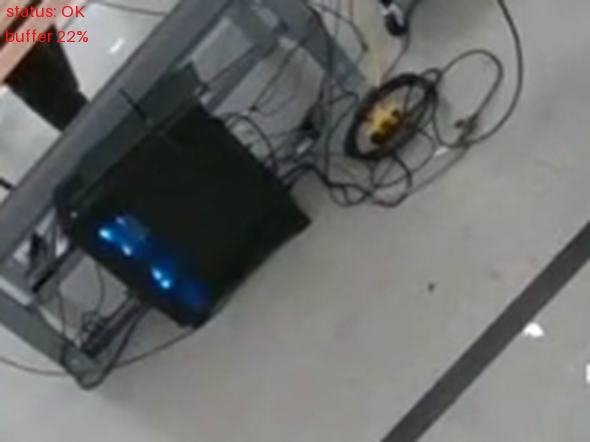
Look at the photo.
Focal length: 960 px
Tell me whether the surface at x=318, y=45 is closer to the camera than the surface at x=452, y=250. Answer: No
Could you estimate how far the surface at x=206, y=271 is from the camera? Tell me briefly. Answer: The camera is separated from the surface at x=206, y=271 by 257 centimeters.
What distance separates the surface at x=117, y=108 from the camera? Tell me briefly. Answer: In camera coordinates, the surface at x=117, y=108 has a depth of 244 centimeters.
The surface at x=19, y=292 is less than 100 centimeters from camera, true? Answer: No
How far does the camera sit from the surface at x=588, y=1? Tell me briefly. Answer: From where the picture was taken, the surface at x=588, y=1 is about 247 centimeters away.
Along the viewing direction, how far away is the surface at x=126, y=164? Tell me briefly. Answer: The camera sees the surface at x=126, y=164 at a depth of 237 centimeters.
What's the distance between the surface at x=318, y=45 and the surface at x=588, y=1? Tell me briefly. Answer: The distance from the surface at x=318, y=45 to the surface at x=588, y=1 is 71 centimeters.
